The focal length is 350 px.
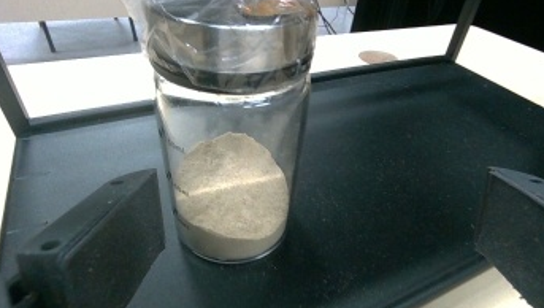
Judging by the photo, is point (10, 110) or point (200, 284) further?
point (10, 110)

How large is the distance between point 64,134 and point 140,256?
0.614ft

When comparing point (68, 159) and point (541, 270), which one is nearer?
point (541, 270)

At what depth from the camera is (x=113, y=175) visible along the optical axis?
0.648 feet

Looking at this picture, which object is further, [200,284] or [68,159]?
[68,159]

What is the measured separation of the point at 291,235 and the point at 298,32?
104 millimetres

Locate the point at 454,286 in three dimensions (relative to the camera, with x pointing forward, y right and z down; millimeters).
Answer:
(149, 82, 60)

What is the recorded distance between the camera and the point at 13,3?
3.825 ft

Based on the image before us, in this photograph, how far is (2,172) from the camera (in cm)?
21.4

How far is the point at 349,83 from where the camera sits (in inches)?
11.94

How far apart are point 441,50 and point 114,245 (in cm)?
46.5

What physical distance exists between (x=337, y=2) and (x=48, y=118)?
1.64 meters

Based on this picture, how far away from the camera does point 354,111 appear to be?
0.27 meters

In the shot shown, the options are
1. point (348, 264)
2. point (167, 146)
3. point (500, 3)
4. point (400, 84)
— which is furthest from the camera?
point (500, 3)

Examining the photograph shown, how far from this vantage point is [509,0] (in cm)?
90.1

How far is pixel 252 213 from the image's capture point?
13.8cm

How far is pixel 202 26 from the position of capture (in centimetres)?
9.4

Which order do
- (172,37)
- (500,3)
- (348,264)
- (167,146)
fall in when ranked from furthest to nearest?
(500,3) > (348,264) > (167,146) > (172,37)

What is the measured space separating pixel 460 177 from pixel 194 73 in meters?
0.19

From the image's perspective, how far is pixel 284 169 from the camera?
0.443 ft

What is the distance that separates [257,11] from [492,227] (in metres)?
0.08

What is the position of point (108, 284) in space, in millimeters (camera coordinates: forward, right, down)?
(62, -29, 23)

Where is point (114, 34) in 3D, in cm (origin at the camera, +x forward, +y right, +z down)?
(207.5, -92.0, -70.4)
